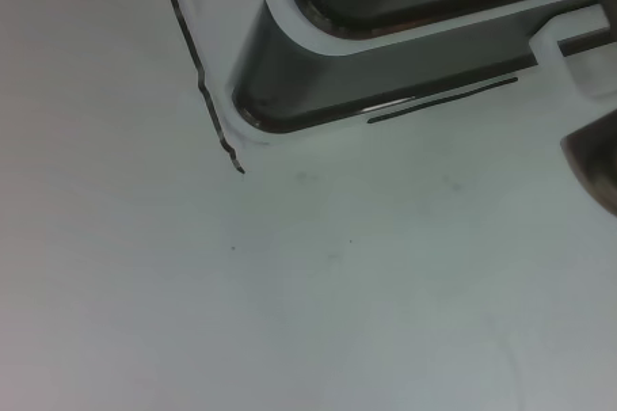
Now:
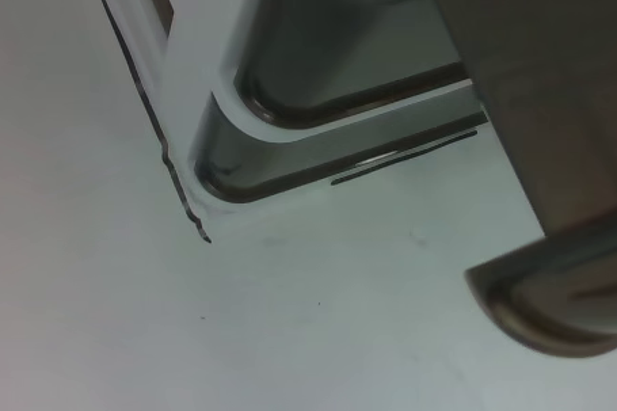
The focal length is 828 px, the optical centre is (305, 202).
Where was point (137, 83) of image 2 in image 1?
[176, 8]
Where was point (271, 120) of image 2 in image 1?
[329, 28]
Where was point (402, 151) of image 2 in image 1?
[442, 91]
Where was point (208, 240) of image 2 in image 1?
[241, 171]
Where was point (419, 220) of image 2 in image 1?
[456, 164]
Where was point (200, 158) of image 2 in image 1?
[239, 83]
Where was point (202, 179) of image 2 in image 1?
[240, 107]
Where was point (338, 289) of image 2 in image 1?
[370, 229]
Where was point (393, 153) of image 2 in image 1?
[434, 94]
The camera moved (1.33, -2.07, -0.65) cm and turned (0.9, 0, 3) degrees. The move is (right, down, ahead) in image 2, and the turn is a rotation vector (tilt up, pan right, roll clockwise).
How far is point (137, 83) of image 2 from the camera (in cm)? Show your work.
In image 1: (176, 8)
Lens distortion: small
Corrected for the turn = (176, 8) rotated by (-0.9, 0, -3) degrees = (167, 29)
Parallax in y = 29 - 83 = -54 px
Pixels from centre = 29 - 202 = -173 px
Depth = (focal length * move down - pixels from centre * move ahead) / parallax = (828 * (-2.07) - (-173) * (-0.65)) / (-54) = (-1713.96 - 112.45) / (-54) = -1826.41 / (-54) = 33.8 cm
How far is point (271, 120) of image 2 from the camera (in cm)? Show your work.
In image 1: (329, 28)
Lens distortion: small
Corrected for the turn = (329, 28) rotated by (-0.9, 0, -3) degrees = (320, 41)
Parallax in y = 41 - 120 = -79 px
Pixels from centre = 41 - 202 = -161 px
Depth = (focal length * move down - pixels from centre * move ahead) / parallax = (828 * (-2.07) - (-161) * (-0.65)) / (-79) = (-1713.96 - 104.65) / (-79) = -1818.61 / (-79) = 23.0 cm
